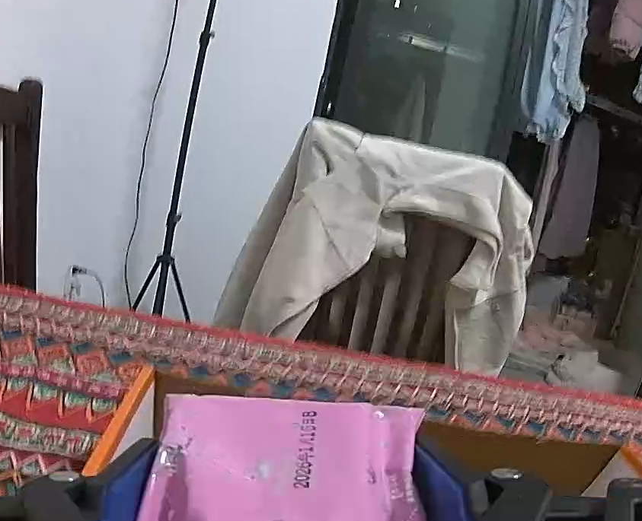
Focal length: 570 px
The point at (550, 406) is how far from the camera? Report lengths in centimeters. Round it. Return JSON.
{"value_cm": 56}
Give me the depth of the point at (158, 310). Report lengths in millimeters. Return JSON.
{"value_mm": 1768}
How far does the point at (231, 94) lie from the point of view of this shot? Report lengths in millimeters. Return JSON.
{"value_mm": 1684}
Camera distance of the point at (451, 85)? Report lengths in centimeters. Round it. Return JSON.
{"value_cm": 195}
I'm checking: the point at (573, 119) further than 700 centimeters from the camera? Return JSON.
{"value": false}
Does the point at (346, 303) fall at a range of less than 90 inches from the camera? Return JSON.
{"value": true}
